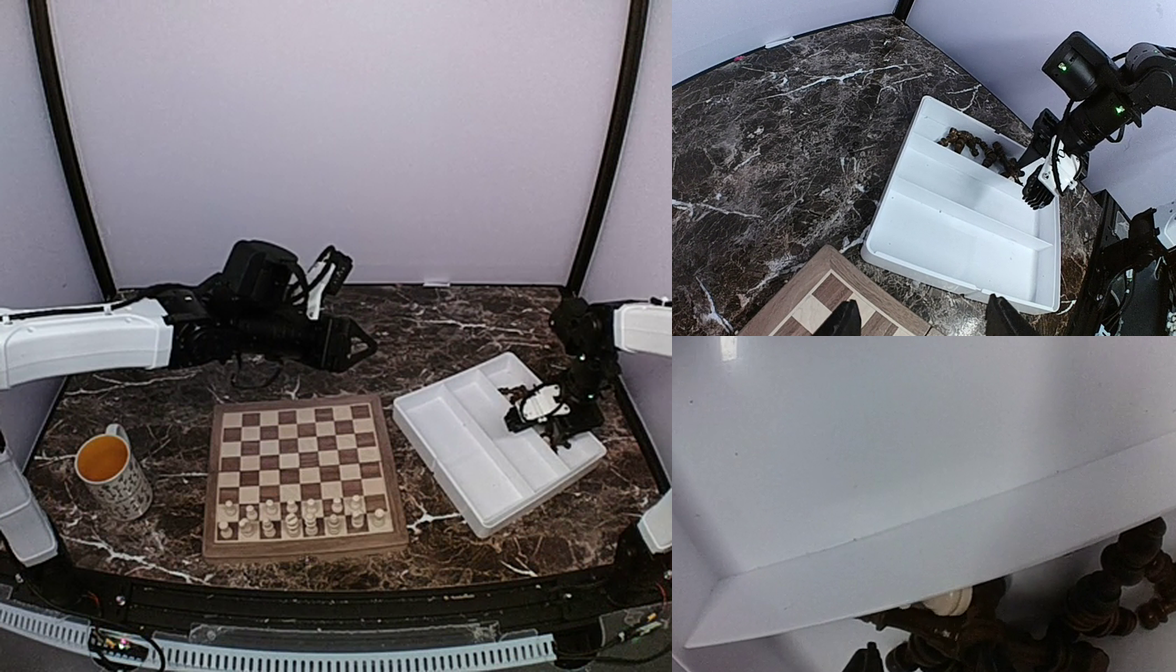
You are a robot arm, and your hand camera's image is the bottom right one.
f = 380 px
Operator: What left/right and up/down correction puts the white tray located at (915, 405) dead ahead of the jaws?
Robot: 3 millimeters left / 61 millimeters up
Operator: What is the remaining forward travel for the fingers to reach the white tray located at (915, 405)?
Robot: approx. 31 millimeters
